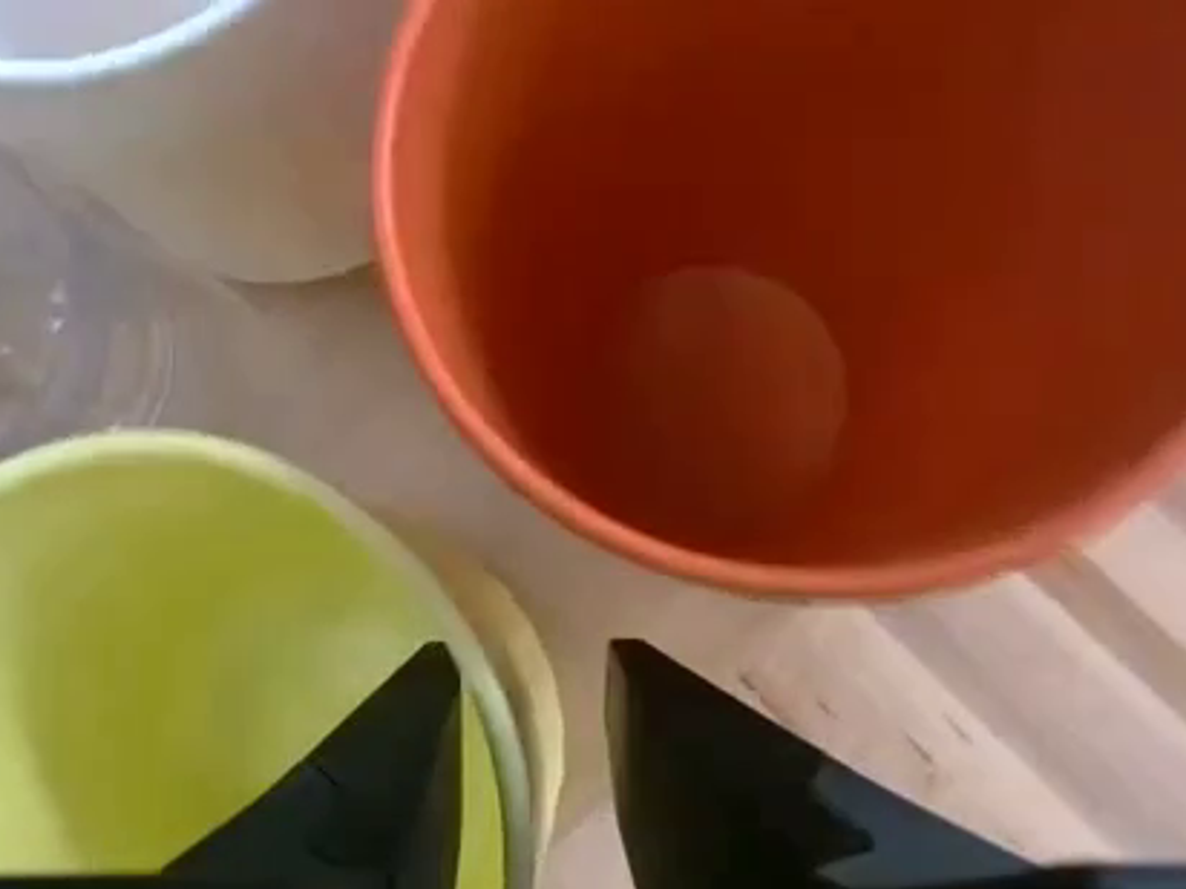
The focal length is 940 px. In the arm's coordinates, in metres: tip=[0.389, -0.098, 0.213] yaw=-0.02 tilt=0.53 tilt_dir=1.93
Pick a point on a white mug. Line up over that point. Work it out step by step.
White mug: pixel (185, 102)
Spot straight below the gripper: (592, 664)
Gap right in the image ≈ -0.043 m
Gap up in the image ≈ 0.071 m
Image right, in the arm's axes = (cos(yaw), sin(yaw)) = (cos(-0.02), sin(-0.02)) = (1.000, -0.020)
Image up, in the arm's axes = (-sin(yaw), cos(yaw)) = (0.020, 1.000)
Move = gap right · image right + gap up · image up = -0.043 · (1.000, -0.020) + 0.071 · (0.020, 1.000) = (-0.042, 0.072) m
New position = tip + move = (0.389, -0.098) + (-0.042, 0.072) = (0.347, -0.026) m
Length of the move = √((-0.042)² + 0.072²) = 0.083 m
Lined up already (within 0.02 m)? 0.083 ≥ 0.02, so no
